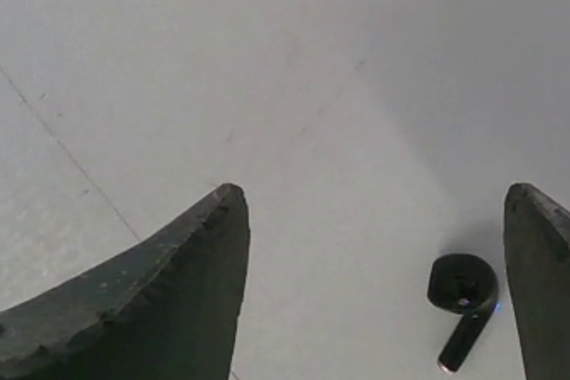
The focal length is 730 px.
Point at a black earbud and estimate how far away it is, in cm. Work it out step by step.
Location: (461, 274)
Edge pixels: (462, 254), (462, 364)
Apparent size = 364 − 254 = 110 px
True size ≈ 2.8 cm
Distance from the camera = focal length × true size / apparent size = 730 × 2.8 / 110 = 18.6 cm
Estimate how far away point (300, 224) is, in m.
0.195
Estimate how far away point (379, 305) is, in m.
0.192
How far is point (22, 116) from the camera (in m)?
0.206
